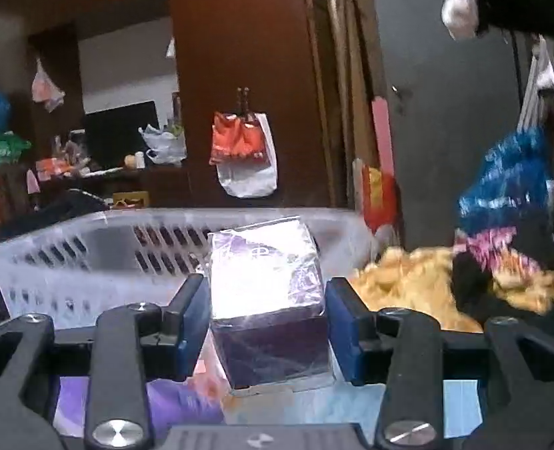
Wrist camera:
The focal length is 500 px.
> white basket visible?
Yes
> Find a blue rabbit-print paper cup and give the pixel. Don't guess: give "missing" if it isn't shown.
missing
